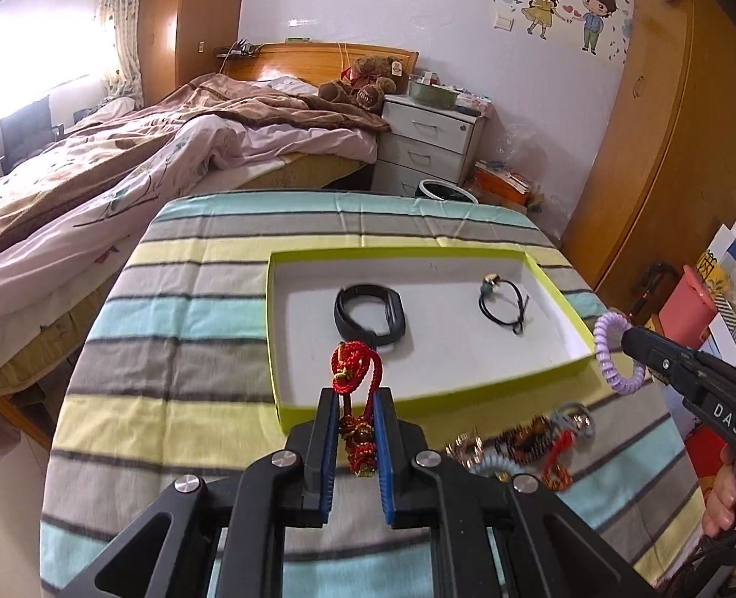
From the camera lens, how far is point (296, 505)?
2.39 inches

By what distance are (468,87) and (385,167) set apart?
0.687 metres

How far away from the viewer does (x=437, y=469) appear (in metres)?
0.070

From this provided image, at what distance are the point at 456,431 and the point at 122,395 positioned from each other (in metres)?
0.235

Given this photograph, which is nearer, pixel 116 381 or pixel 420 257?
pixel 116 381

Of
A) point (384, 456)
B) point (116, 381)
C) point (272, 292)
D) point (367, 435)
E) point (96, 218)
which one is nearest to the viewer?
point (384, 456)

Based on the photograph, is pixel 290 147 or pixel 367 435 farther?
pixel 290 147

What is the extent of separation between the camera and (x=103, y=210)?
42.1cm

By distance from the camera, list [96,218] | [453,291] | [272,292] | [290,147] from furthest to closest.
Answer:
[290,147] → [96,218] → [453,291] → [272,292]

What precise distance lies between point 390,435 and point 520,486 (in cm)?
4.0

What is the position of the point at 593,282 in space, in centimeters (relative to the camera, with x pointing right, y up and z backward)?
(76.3, 6.5, -87.9)

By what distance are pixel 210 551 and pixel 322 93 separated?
61.18 inches

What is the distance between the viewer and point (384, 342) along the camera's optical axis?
9.16 inches

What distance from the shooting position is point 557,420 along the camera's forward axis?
20.0cm

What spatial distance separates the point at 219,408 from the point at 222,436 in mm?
20

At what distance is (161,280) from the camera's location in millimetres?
256

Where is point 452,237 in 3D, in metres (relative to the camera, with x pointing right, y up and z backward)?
(0.109, 0.080, -0.395)

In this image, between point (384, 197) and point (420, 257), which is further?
point (384, 197)

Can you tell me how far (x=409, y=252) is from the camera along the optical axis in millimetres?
301

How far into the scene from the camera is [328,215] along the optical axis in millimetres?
385

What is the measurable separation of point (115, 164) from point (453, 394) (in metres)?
0.931

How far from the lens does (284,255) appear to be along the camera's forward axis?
0.873ft

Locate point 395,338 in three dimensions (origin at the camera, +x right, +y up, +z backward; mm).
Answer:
(21, -29, -235)
